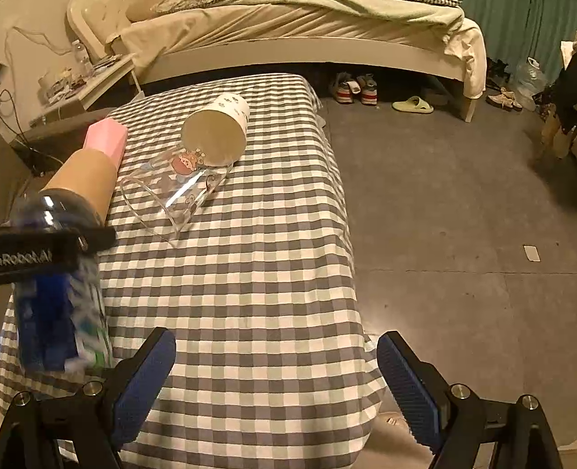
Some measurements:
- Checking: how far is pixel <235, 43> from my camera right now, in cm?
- About 108.7 cm from the camera.
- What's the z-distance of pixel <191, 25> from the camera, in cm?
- Roughly 101.1 cm from the viewpoint.
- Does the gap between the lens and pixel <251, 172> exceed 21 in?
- No.
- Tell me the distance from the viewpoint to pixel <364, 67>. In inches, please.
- About 52.6 in.
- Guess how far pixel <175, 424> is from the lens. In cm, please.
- 14.9 cm.
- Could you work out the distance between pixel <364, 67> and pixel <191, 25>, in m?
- It's about 0.949 m.
